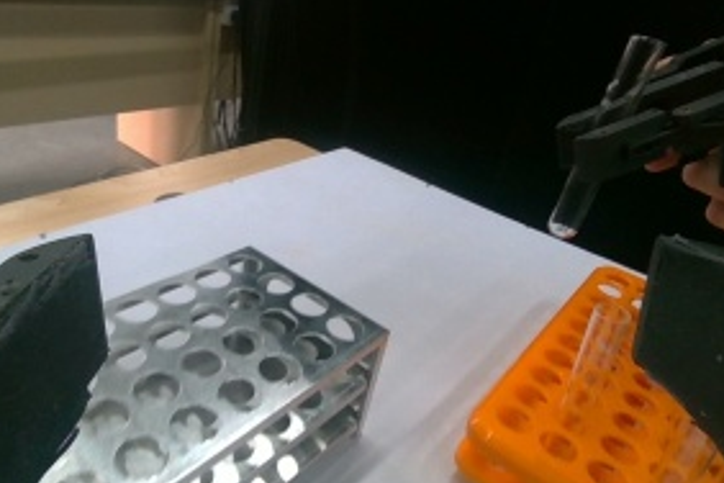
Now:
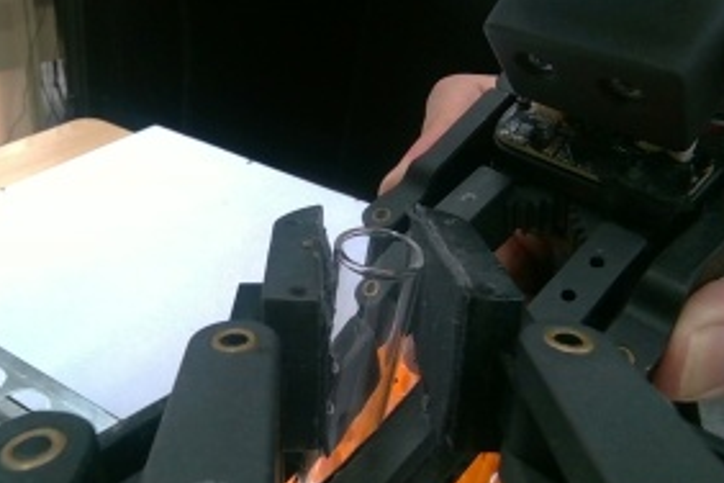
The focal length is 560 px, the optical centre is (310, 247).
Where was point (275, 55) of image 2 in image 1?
[435, 104]
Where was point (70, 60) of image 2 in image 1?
[246, 97]
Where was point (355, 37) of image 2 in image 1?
[516, 91]
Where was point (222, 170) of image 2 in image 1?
[403, 188]
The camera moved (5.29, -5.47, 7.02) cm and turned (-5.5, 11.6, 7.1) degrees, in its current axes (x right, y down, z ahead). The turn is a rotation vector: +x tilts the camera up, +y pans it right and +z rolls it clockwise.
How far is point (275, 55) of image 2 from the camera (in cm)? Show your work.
In image 1: (435, 104)
Lens distortion: small
Corrected for the turn = (435, 104) rotated by (5.5, -11.6, -7.1) degrees = (300, 41)
Disparity in x = 300 − 275 = 25 px
Pixels from centre = 300 − 310 = -10 px
Depth = (focal length × move right − pixels from centre × move ahead) / disparity = (560 × 5.29 − (-10) × 7.02) / 25 = (2962.4 − (-70.2)) / 25 = 3032.6 / 25 = 121.3 cm
